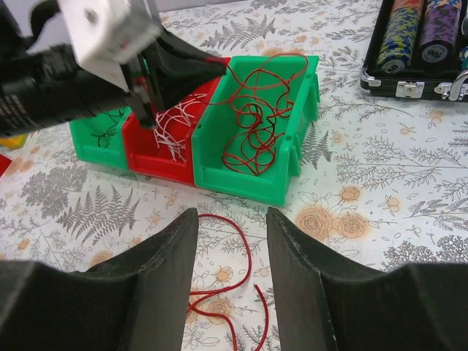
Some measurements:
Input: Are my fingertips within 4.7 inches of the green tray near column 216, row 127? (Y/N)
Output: N
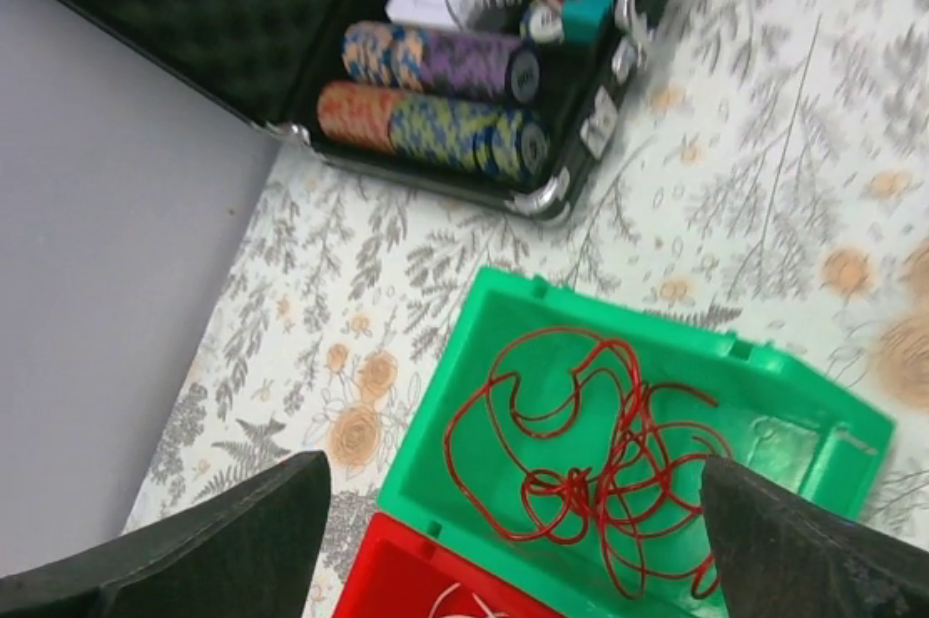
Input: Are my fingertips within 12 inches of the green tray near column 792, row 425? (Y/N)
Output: Y
